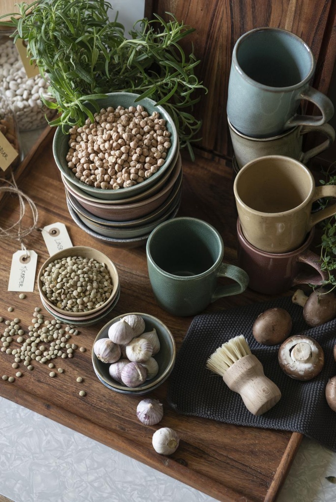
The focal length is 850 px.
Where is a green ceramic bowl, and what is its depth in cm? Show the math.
Location: (122, 191)
Edges: (66, 178), (169, 116)
Apparent size = sqrt((169 - 66)^2 + (178 - 116)^2) = 120 px
True size: about 13.6 cm
Depth = focal length * true size / apparent size = 850 * 13.6 / 120 = 96.3 cm
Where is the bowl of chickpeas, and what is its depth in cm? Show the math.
Location: (118, 148)
Edges: (61, 171), (174, 125)
Apparent size = sqrt((174 - 61)^2 + (171 - 125)^2) = 122 px
True size: about 13.9 cm
Depth = focal length * true size / apparent size = 850 * 13.9 / 122 = 96.8 cm
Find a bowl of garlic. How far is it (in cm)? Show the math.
Location: (133, 353)
Edges: (96, 374), (170, 332)
Apparent size = sqrt((170 - 96)^2 + (374 - 332)^2) = 85 px
True size: about 9.0 cm
Depth = focal length * true size / apparent size = 850 * 9.0 / 85 = 90.0 cm
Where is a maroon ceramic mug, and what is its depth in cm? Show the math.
Location: (279, 266)
Edges: (238, 260), (326, 274)
Apparent size = sqrt((326 - 238)^2 + (274 - 260)^2) = 89 px
True size: about 9.9 cm
Depth = focal length * true size / apparent size = 850 * 9.9 / 89 = 94.6 cm
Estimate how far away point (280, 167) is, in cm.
92.1
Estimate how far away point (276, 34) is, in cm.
91.2
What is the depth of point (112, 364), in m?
0.900
